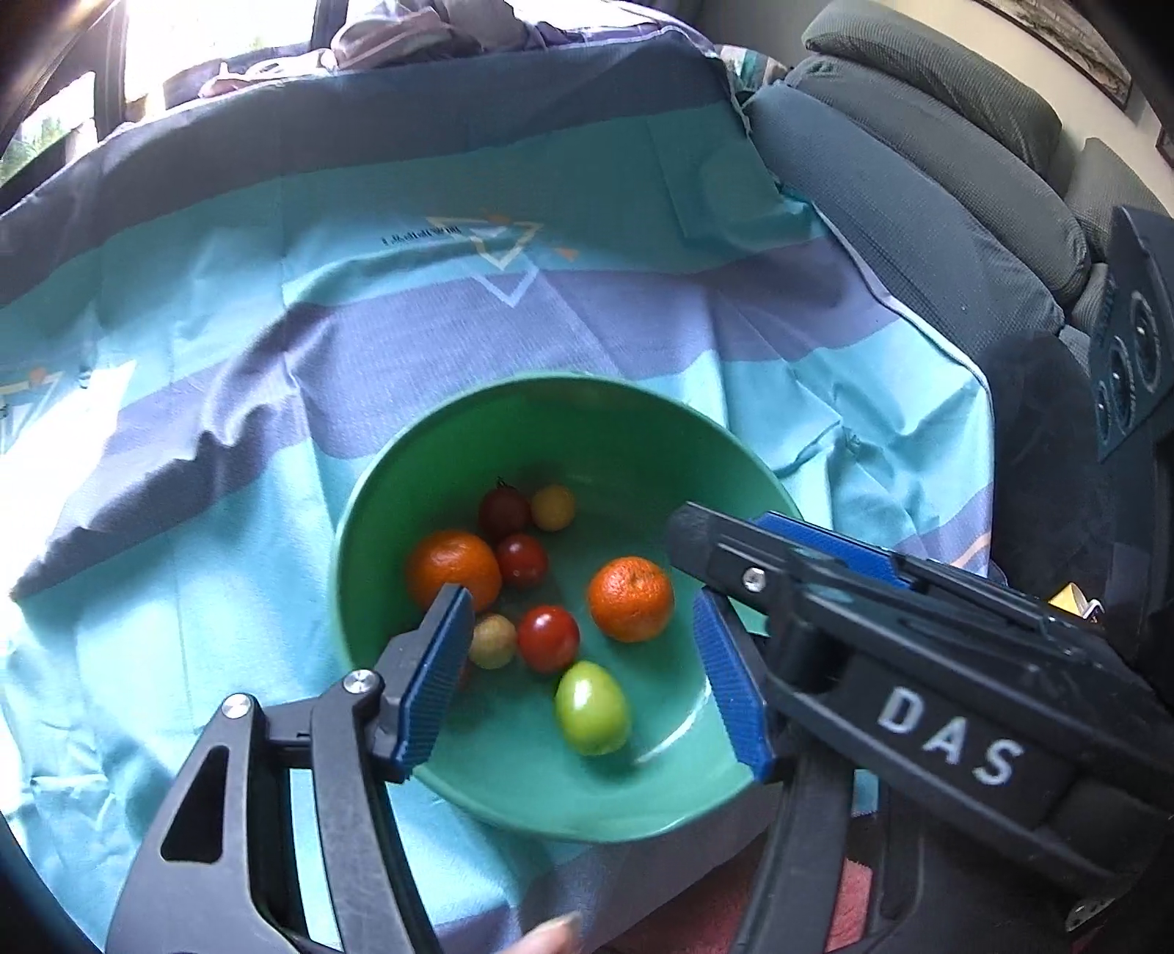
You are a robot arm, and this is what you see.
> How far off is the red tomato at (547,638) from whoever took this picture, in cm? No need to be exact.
~19 centimetres
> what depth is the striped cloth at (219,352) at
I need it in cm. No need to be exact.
~27 centimetres
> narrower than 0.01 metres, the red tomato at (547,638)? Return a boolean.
false
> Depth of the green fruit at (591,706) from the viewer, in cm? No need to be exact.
~17 centimetres
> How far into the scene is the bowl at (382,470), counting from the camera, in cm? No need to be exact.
~17 centimetres
